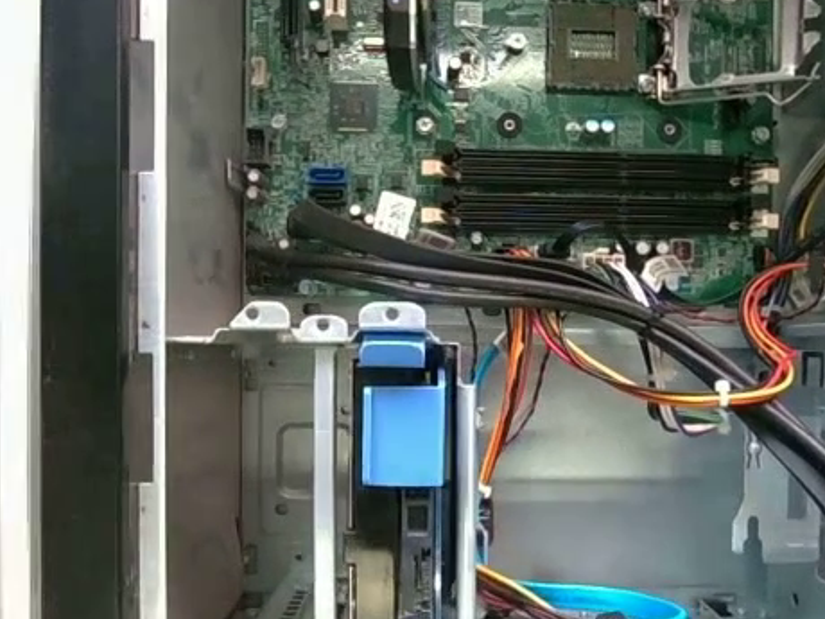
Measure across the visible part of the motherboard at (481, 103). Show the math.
Real size ≈ 24.5 cm
Edge pixels: (247, 97), (772, 112)
Size in the image = √((772 − 247)² + (112 − 97)²) = 525 px
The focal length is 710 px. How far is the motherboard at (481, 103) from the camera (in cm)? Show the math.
Depth = focal length × real size ÷ size in the image = 710 × 24.5 ÷ 525 = 33.1 cm
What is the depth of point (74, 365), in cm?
16.7
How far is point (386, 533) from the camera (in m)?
0.19
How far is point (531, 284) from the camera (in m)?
0.26
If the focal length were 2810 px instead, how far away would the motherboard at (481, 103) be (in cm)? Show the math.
Depth = focal length × real size ÷ size in the image = 2810 × 24.5 ÷ 525 = 131.1 cm
